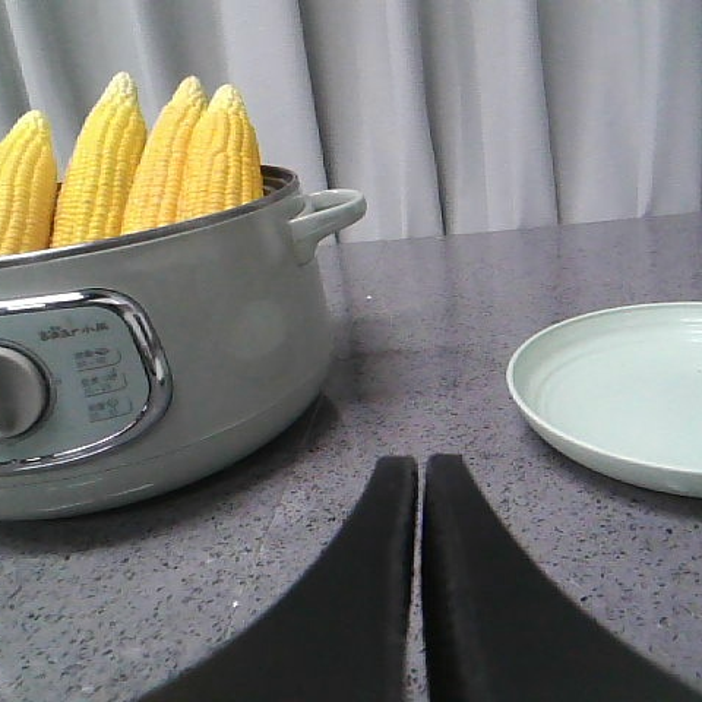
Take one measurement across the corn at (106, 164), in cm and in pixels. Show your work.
True span ≈ 3.8 cm
Endpoints: (73, 155), (135, 172)
Span in the image = √((135 − 73)² + (172 − 155)²) = 64 px
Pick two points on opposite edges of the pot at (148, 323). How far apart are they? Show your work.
True span ≈ 11.9 cm
Endpoints: (122, 238), (198, 479)
Span in the image = √((198 − 122)² + (479 − 238)²) = 253 px
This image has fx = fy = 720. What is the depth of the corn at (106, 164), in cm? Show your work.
Depth = focal length × true span ÷ span in the image = 720 × 3.8 ÷ 64 = 42.8 cm
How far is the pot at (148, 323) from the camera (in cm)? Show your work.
Depth = focal length × true span ÷ span in the image = 720 × 11.9 ÷ 253 = 33.9 cm
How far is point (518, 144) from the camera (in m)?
0.774
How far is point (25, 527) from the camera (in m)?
0.352
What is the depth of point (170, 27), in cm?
75.7
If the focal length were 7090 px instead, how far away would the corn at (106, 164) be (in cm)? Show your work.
Depth = focal length × true span ÷ span in the image = 7090 × 3.8 ÷ 64 = 421.0 cm
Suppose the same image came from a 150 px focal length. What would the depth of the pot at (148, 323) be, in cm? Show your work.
Depth = focal length × true span ÷ span in the image = 150 × 11.9 ÷ 253 = 7.1 cm
